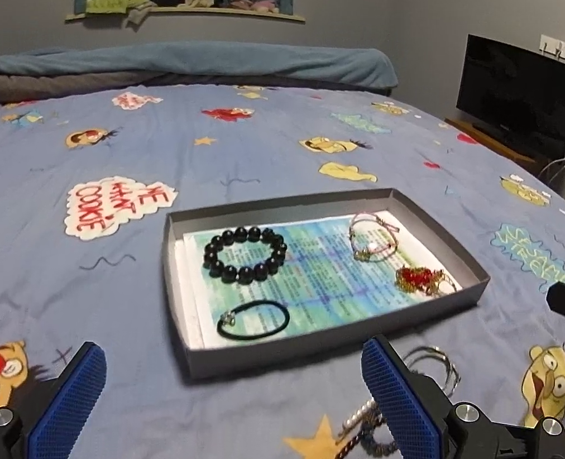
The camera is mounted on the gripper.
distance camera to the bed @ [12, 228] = 0.33 m
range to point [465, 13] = 1.54 m
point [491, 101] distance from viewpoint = 1.44 m
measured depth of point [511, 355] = 0.26 m
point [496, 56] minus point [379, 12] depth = -0.92 m
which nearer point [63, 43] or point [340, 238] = point [340, 238]
